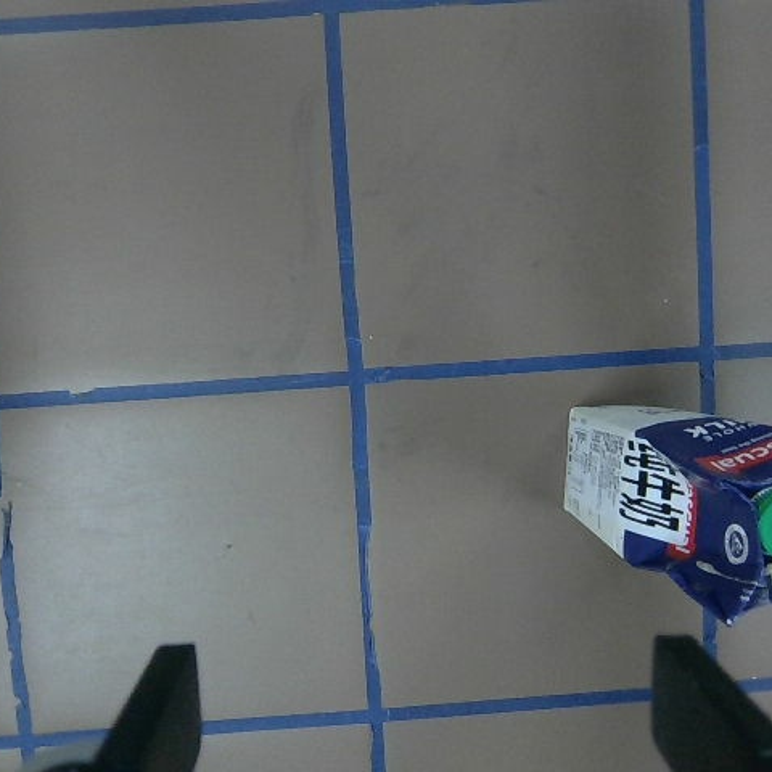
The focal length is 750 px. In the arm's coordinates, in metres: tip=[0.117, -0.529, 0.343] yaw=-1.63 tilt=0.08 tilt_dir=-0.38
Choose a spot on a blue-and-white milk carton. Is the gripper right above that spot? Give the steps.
Blue-and-white milk carton: pixel (708, 505)
Going straight down, the gripper lands at: (372, 452)
Offset right in the image ≈ 0.155 m
Offset up in the image ≈ -0.010 m
Image right, in the arm's axes = (cos(yaw), sin(yaw)) = (cos(-1.63), sin(-1.63)) = (-0.059, -0.998)
Image up, in the arm's axes = (-sin(yaw), cos(yaw)) = (0.998, -0.059)
Move = offset right × image right + offset up × image up = 0.155 × (-0.059, -0.998) + (-0.010) × (0.998, -0.059) = (-0.019, -0.154) m
Goal = tip + move = (0.117, -0.529) + (-0.019, -0.154) = (0.098, -0.683) m
Distance to move = √((-0.019)² + (-0.154)²) = 0.155 m
Lined up (within 0.02 m)? 0.155 ≥ 0.02, so no
